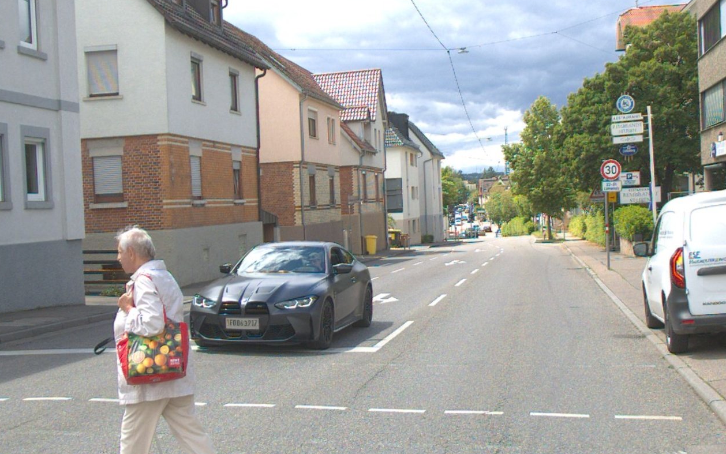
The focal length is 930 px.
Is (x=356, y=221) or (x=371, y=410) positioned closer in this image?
(x=371, y=410)

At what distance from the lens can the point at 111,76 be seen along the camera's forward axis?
27.4m

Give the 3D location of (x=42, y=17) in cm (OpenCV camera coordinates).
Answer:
(-697, -434, 2022)

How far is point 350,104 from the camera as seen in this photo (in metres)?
60.0

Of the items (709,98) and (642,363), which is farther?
(709,98)

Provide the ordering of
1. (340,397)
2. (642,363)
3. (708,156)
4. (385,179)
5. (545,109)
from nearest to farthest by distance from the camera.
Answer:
(340,397)
(642,363)
(708,156)
(385,179)
(545,109)

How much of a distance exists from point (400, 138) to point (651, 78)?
34049mm

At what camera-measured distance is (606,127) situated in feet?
144

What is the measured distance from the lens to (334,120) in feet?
161

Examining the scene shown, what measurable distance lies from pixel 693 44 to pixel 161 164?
28.5 meters

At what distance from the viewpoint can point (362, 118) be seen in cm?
5661

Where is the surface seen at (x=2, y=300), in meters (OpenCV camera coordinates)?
(-7.06, 1.38, 18.18)

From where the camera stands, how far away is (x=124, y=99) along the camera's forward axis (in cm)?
2725

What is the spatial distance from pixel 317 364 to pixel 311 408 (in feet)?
9.75

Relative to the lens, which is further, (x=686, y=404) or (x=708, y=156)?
(x=708, y=156)

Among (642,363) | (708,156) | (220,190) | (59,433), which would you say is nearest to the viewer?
(59,433)

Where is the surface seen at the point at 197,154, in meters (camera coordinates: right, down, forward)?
(-5.20, -2.16, 29.28)

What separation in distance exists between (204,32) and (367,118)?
2849cm

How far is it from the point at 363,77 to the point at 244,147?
28.4 metres

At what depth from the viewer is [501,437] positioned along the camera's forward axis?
7.06 m

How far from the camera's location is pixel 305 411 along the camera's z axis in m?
8.18

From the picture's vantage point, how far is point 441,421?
25.2 ft

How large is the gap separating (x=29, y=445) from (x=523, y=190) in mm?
70008
